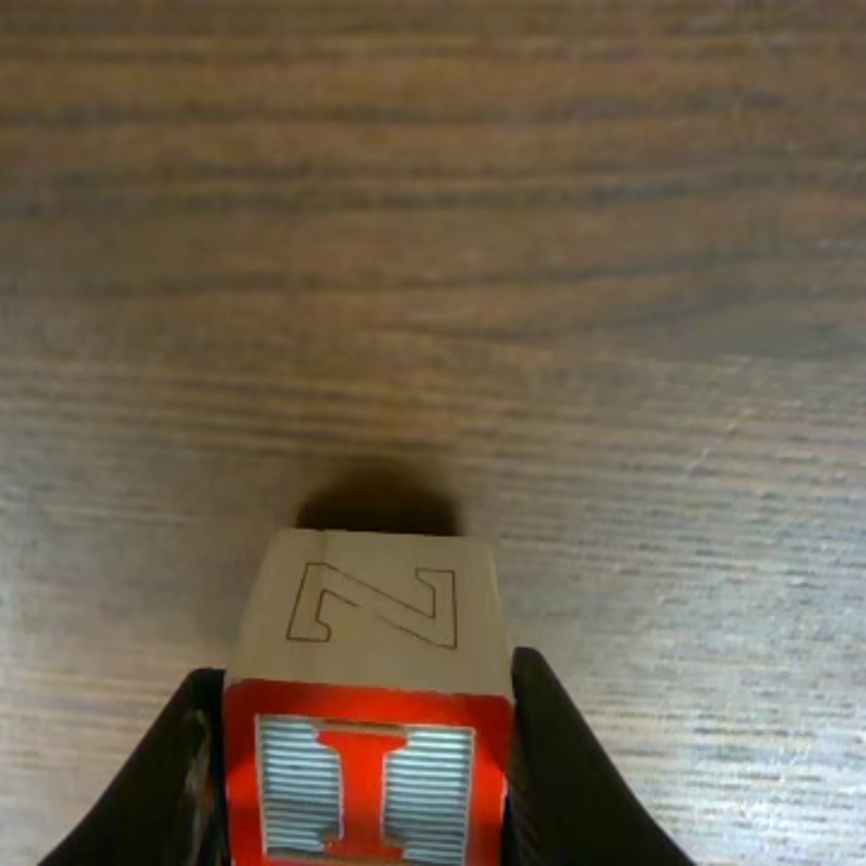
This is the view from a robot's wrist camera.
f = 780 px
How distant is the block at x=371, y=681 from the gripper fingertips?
1.8cm.
